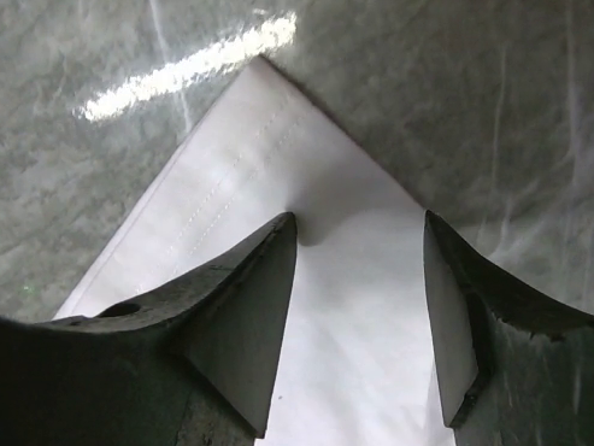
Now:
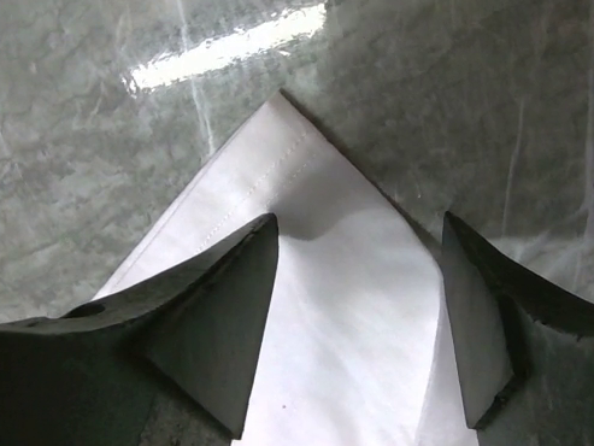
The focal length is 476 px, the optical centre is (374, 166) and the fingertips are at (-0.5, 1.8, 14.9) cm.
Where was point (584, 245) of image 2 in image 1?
[573, 192]
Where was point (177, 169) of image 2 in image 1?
[151, 149]
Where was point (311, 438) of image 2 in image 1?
[311, 431]
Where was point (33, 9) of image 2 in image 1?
out of view
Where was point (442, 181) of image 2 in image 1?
[429, 138]
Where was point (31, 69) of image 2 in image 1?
out of view
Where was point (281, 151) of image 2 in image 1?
[265, 116]
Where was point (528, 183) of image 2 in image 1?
[514, 133]
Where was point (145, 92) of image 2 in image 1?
[112, 67]
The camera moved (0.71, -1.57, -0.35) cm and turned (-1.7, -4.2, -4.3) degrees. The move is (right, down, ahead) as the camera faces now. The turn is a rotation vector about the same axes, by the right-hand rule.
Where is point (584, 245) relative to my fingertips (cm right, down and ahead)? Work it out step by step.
Same point in image 1: (573, 192)
Lens distortion: small
Without the rotation = (573, 192) rotated by (1.7, 4.2, 4.3) degrees = (613, 195)
Parallax in y = 195 - 245 = -50 px
Pixels from centre = 195 - 166 = 29 px
Depth = (focal length * move down - pixels from centre * move ahead) / parallax = (476 * (-1.57) - 29 * (-0.35)) / (-50) = (-747.32 - (-10.15)) / (-50) = -737.17 / (-50) = 14.7 cm
Right of the camera = (x - centre x) * depth / focal length = (584 - 374) * 14.7 / 476 = 6.5 cm
Down from the camera = (y - centre y) * depth / focal length = (245 - 166) * 14.7 / 476 = 2.4 cm
Offset = (right, down, depth) - fingertips = (6.5, 2.4, 14.7) - (-0.5, 1.8, 14.9) = (7.0, 0.6, -0.2) cm
Between the fingers? no
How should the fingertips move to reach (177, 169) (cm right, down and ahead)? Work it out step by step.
Same point in image 1: (151, 149)
Lens distortion: small
Without the rotation = (151, 149) rotated by (1.7, 4.2, 4.3) degrees = (194, 121)
Parallax in y = 121 - 169 = -48 px
Pixels from centre = 121 - 166 = -45 px
Depth = (focal length * move down - pixels from centre * move ahead) / parallax = (476 * (-1.57) - (-45) * (-0.35)) / (-48) = (-747.32 - 15.75) / (-48) = -763.07 / (-48) = 15.9 cm
Right of the camera = (x - centre x) * depth / focal length = (177 - 374) * 15.9 / 476 = -6.6 cm
Down from the camera = (y - centre y) * depth / focal length = (169 - 166) * 15.9 / 476 = 0.1 cm
Offset = (right, down, depth) - fingertips = (-6.6, 0.1, 15.9) - (-0.5, 1.8, 14.9) = (-6.1, -1.7, 1.0) cm
Between the fingers? no
